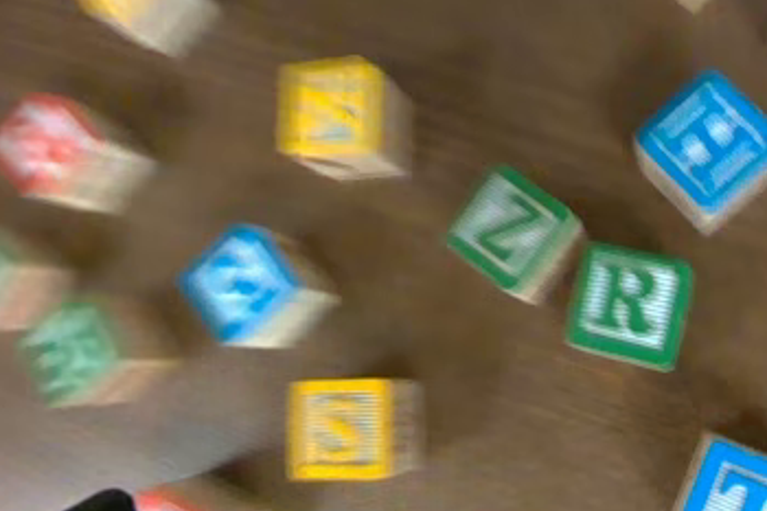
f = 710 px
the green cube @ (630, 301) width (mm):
32
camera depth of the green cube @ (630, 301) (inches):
8.0
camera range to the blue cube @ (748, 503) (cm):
18.8
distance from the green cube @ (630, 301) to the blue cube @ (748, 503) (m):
0.062
